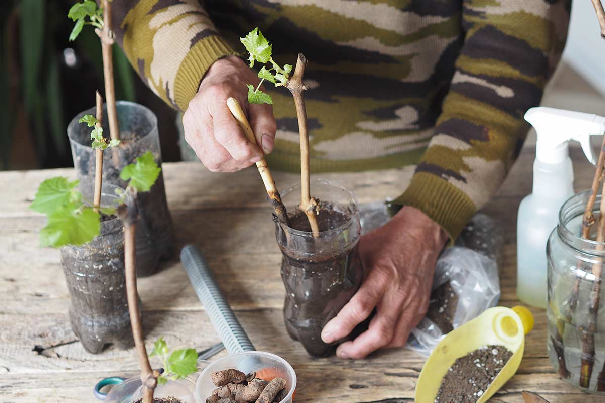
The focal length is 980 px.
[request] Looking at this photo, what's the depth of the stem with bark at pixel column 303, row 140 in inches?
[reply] 38.9 in
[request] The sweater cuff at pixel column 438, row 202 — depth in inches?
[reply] 48.6 in
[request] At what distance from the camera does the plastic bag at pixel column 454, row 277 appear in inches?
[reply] 47.3 in
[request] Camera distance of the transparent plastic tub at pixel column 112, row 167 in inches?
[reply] 46.9 in
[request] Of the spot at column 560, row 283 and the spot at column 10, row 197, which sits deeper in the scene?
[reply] The spot at column 10, row 197
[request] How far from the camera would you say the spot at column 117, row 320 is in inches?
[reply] 44.0 in
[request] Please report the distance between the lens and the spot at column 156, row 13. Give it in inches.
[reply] 49.4 in
